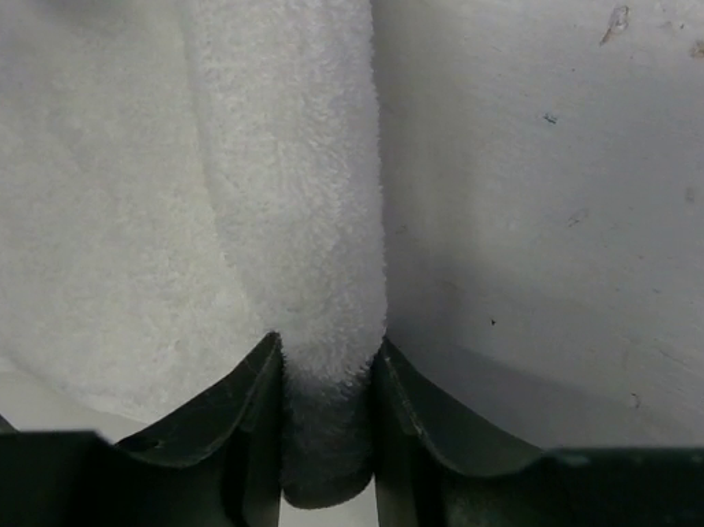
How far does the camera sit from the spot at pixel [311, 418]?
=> 13 cm.
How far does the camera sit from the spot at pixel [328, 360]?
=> 13 cm.
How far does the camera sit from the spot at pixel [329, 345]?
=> 13 cm.
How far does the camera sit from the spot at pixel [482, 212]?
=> 13 cm.
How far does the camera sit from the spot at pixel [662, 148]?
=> 11 cm.
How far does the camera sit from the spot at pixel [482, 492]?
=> 5 cm.
